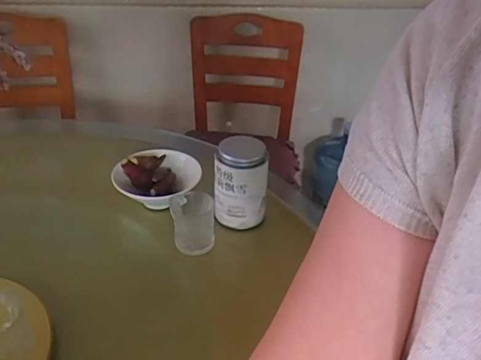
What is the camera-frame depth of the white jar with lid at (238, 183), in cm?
91.7
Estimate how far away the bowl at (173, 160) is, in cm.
98.9
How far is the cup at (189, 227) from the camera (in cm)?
88.0
